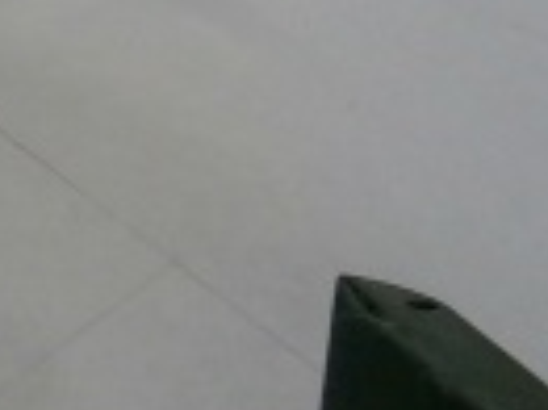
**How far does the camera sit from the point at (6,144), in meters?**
0.198 m

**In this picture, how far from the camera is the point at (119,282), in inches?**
6.9 in

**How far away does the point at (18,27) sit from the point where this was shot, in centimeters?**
22.8 cm

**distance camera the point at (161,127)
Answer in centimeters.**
20.7 cm

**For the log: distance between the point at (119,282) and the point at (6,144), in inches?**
1.9 in

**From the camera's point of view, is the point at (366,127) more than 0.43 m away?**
nope

